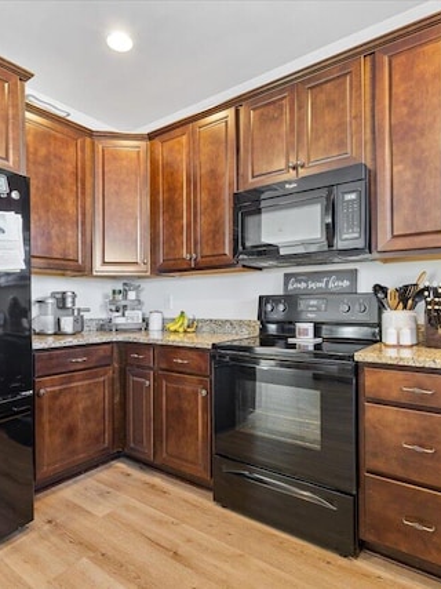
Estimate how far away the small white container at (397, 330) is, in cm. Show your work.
Edges: (381, 328), (417, 328)
Actual span: about 18.0 cm
Span in the image = 417 - 381 = 36 px
Focal length: about 390 px
Depth = focal length * actual span / span in the image = 390 * 18.0 / 36 = 195.0 cm
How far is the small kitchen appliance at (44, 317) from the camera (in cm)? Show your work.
Edges: (45, 297), (45, 334)
Actual span: about 26.2 cm
Span in the image = 334 - 297 = 37 px
Depth = focal length * actual span / span in the image = 390 * 26.2 / 37 = 276.2 cm
